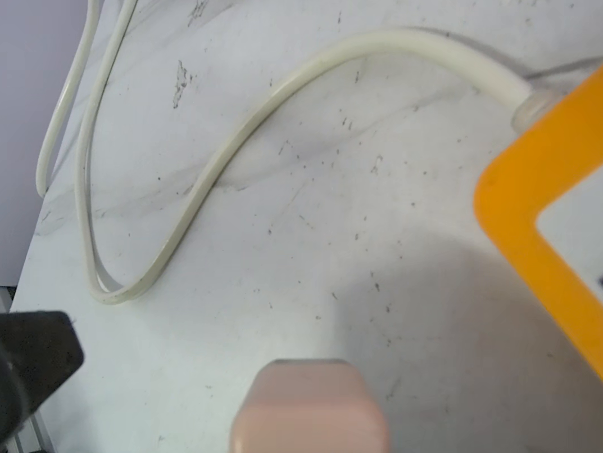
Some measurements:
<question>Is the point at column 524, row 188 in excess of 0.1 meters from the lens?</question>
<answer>no</answer>
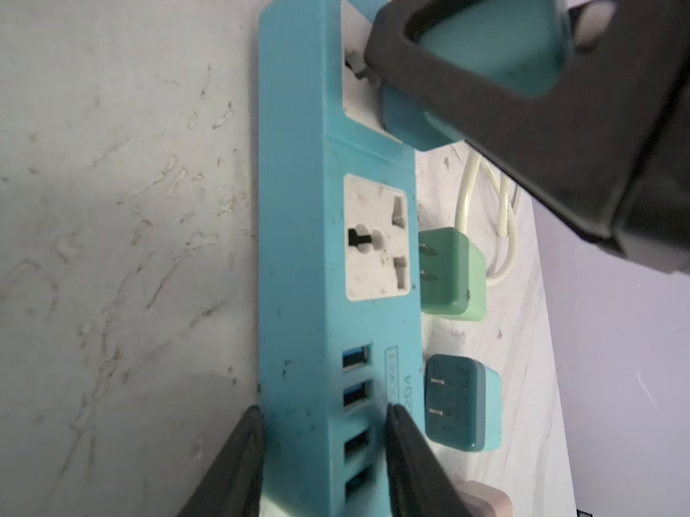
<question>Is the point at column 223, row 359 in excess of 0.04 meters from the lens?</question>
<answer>yes</answer>
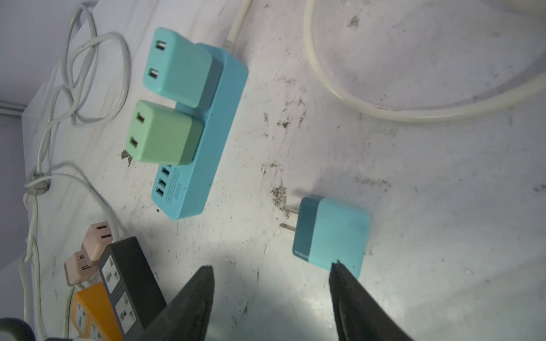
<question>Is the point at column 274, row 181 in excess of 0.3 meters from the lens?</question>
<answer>no</answer>
